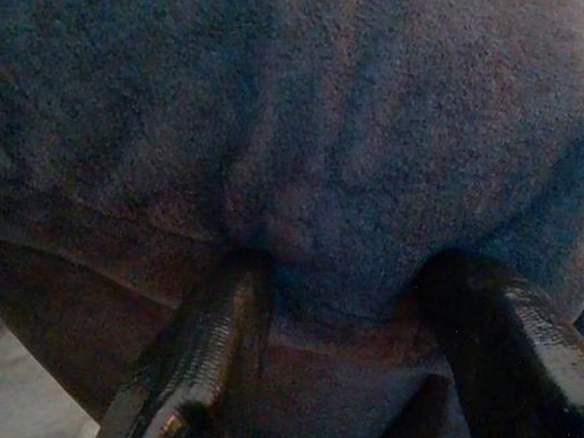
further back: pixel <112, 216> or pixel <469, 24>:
Pixel <112, 216>.
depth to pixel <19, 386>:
58.1 cm.
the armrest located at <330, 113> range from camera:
8.6 cm.
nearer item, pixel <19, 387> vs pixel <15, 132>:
Pixel <15, 132>.
